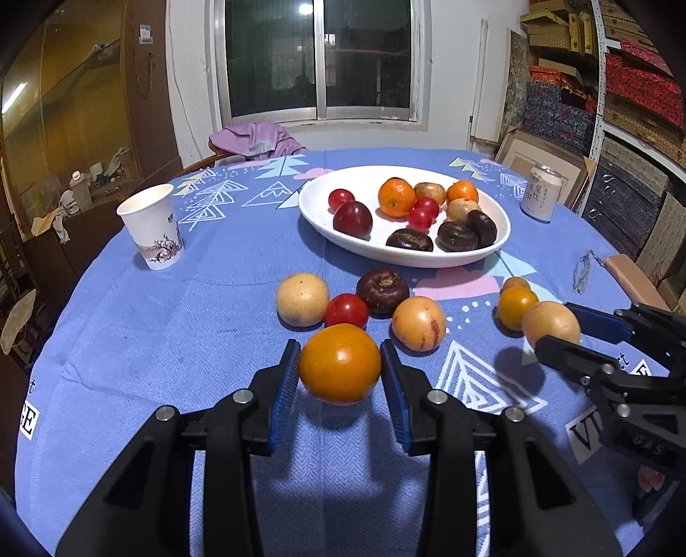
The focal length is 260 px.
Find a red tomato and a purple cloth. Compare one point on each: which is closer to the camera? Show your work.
Red tomato: at (346, 310), depth ≈ 17.8 cm
Purple cloth: at (255, 142), depth ≈ 94.7 cm
Depths: 17.8 < 94.7
Answer: red tomato
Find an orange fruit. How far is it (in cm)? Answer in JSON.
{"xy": [340, 363], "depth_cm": 10.0}
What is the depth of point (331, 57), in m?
1.030
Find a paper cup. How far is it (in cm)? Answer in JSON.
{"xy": [152, 226], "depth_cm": 22.3}
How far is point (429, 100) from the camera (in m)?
1.137
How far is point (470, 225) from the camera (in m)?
0.243
